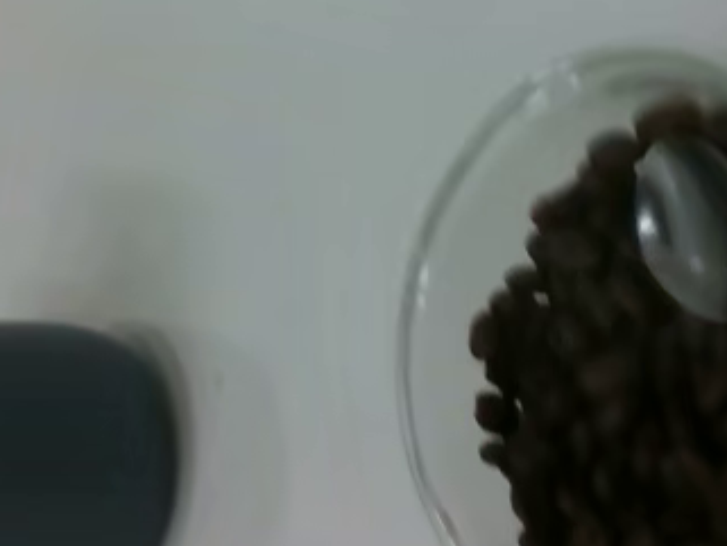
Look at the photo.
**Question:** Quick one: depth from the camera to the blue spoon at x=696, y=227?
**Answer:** Around 7.4 inches

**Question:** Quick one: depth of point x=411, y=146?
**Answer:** Around 13.8 inches

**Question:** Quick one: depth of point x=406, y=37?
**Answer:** Around 14.0 inches

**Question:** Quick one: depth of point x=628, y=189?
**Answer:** Around 8.2 inches

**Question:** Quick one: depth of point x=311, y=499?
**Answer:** Around 14.4 inches

